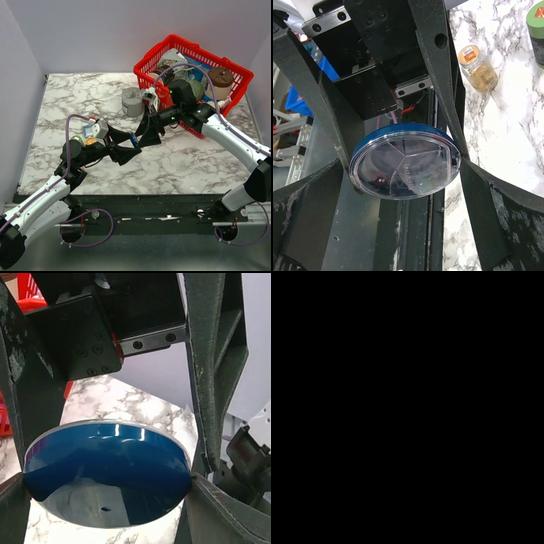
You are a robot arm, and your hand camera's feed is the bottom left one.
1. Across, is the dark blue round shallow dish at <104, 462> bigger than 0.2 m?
no
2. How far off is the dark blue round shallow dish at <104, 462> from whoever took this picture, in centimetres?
around 11.0 cm
